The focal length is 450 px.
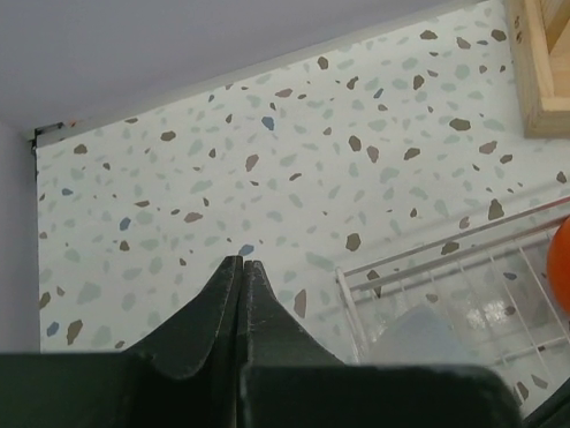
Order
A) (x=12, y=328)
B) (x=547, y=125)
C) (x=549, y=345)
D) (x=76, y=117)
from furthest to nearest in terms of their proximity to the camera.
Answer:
(x=76, y=117) > (x=12, y=328) > (x=547, y=125) > (x=549, y=345)

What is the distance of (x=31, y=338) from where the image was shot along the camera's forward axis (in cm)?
46.8

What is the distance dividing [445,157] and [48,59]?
0.451 metres

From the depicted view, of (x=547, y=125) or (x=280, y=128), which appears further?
(x=280, y=128)

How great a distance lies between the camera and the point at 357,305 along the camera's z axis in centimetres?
43.0

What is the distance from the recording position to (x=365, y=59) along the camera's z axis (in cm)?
53.2

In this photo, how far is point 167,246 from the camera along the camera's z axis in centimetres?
48.2

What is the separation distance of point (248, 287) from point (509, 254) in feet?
1.244

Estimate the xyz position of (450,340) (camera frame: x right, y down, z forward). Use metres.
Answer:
(0.146, 0.112, 0.405)

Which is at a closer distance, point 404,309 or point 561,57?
point 404,309

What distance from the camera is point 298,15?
0.523 m

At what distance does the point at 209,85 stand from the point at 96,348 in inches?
12.95

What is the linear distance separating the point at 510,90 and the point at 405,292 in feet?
0.828

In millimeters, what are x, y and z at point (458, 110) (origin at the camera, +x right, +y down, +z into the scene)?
(188, -113, 488)

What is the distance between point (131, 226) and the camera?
0.497 meters

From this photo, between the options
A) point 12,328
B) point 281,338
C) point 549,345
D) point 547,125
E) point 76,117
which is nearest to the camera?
point 281,338

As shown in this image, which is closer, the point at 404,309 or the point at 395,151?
the point at 404,309

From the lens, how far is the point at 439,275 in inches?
16.85

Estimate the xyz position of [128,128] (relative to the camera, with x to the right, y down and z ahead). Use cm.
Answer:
(-19.6, -10.6, 54.9)

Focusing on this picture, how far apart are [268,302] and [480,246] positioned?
1.238 feet

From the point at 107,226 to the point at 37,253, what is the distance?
8.9 cm

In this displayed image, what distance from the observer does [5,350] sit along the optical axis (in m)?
0.453

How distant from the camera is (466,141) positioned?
0.473 metres
